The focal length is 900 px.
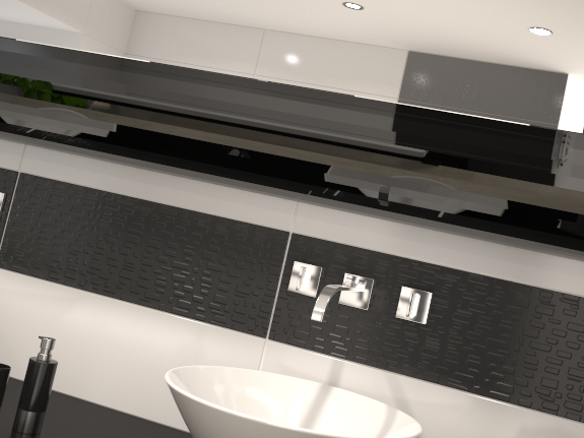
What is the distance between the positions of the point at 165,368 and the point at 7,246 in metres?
0.61

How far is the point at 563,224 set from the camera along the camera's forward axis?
191 centimetres

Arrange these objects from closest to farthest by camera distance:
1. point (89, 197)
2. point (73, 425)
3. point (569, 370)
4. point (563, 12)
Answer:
1. point (563, 12)
2. point (569, 370)
3. point (73, 425)
4. point (89, 197)

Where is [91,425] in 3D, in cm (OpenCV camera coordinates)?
(-48, 50, 227)

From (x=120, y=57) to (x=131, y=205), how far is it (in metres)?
0.44

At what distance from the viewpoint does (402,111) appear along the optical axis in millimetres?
1991

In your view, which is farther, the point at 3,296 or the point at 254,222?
the point at 3,296

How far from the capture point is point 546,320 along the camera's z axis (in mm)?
2090

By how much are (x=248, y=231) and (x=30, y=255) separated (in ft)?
2.17

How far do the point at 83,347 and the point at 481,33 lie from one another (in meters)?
1.37

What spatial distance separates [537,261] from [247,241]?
0.75m

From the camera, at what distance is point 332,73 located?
6.74 feet

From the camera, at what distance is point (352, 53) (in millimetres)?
2040

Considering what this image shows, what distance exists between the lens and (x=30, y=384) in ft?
6.82

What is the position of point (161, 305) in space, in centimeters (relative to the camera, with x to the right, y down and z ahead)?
(-34, 23, 245)

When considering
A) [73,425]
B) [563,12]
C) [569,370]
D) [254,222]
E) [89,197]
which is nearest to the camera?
[563,12]

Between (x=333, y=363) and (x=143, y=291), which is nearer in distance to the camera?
(x=333, y=363)

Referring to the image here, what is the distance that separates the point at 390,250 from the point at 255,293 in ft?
1.23

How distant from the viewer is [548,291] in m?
2.09

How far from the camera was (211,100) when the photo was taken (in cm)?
217

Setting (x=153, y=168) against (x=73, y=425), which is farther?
(x=153, y=168)

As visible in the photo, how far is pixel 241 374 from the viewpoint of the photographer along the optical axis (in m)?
2.19

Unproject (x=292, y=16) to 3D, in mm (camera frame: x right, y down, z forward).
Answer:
(0, -477, 2103)
